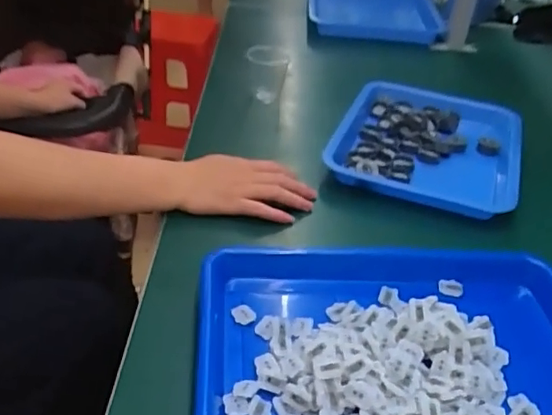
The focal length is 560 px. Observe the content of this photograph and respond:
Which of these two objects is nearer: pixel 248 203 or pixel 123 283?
pixel 248 203

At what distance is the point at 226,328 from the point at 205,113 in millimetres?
519

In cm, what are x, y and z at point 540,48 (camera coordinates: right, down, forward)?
(51.1, -30.5, 111.8)

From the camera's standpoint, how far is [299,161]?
0.731 metres

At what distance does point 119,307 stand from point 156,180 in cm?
20.1

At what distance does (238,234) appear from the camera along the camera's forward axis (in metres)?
0.571

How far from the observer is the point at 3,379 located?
0.638 meters

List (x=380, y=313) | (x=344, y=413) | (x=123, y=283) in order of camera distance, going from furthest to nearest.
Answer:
(x=123, y=283)
(x=380, y=313)
(x=344, y=413)

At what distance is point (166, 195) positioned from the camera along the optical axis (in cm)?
57.2

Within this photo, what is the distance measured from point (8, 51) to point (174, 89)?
26.67 inches

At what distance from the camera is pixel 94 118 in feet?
3.209

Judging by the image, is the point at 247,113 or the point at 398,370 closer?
the point at 398,370

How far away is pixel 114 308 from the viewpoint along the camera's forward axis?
679mm

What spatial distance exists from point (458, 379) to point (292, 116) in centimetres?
48.9

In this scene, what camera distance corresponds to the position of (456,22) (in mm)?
1020

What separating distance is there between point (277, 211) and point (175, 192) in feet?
0.352

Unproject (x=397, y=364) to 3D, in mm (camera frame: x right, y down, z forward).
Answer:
(91, 118, 412)

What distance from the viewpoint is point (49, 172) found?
19.78 inches

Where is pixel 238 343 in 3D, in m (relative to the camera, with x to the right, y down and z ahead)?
(-0.031, 0.112, 0.450)

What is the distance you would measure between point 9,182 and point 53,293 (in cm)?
25.3

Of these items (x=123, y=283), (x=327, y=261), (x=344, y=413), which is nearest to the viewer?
(x=344, y=413)

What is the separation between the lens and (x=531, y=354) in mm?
547
